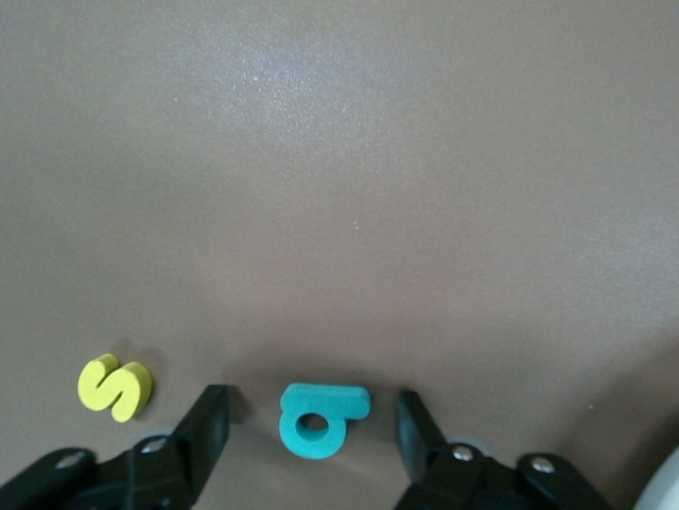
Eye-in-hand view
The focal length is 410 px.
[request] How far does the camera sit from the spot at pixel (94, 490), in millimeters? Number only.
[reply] 103
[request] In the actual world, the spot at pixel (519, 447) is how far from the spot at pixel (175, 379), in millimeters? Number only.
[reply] 130
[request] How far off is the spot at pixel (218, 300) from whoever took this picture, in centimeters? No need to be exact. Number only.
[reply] 15
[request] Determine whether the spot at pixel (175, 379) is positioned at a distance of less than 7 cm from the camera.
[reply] No.
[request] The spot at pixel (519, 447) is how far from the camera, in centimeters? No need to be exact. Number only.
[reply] 15
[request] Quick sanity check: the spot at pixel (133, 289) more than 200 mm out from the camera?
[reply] No.
